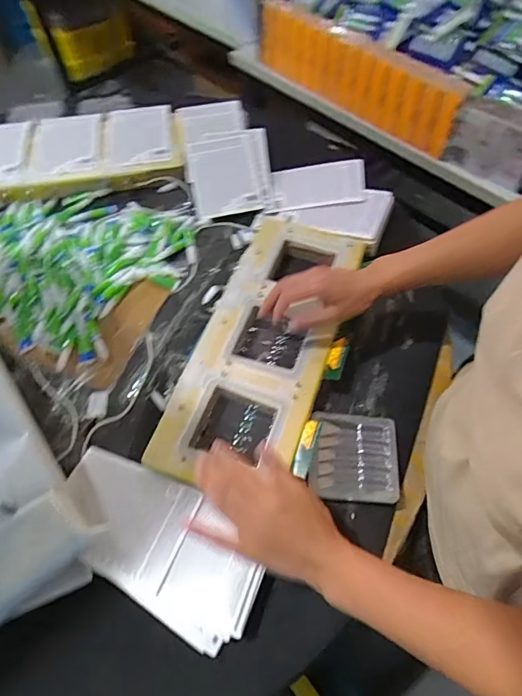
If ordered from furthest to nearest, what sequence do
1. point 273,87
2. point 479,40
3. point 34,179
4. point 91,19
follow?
point 91,19, point 273,87, point 479,40, point 34,179

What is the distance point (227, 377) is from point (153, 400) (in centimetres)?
11.0

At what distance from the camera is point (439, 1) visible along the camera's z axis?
886 millimetres

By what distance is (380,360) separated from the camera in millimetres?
622

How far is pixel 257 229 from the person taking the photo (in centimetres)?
75.3

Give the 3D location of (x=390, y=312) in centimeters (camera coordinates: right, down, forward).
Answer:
(19.1, -5.2, 65.7)

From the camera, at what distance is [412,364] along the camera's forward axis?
0.628 meters

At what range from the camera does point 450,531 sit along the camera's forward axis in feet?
1.461

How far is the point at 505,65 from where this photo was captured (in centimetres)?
84.7

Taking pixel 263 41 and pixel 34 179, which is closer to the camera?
pixel 34 179

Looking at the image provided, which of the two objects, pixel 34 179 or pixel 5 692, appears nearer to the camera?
pixel 5 692

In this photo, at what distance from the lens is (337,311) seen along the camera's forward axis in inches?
21.35

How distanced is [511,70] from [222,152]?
1.874 ft

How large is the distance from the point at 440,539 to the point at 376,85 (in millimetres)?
786

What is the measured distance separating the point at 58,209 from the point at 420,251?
0.644m

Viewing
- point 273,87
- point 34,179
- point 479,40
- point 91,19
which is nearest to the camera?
point 34,179

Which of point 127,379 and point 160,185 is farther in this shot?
point 160,185

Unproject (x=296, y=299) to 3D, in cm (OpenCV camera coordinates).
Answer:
(4.3, -5.8, 53.9)

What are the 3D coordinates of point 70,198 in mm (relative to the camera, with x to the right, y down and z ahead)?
(-344, -270, 804)

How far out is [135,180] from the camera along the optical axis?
0.806m

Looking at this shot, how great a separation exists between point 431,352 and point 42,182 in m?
0.717

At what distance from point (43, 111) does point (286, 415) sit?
0.863 m

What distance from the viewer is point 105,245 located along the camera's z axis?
71.5cm
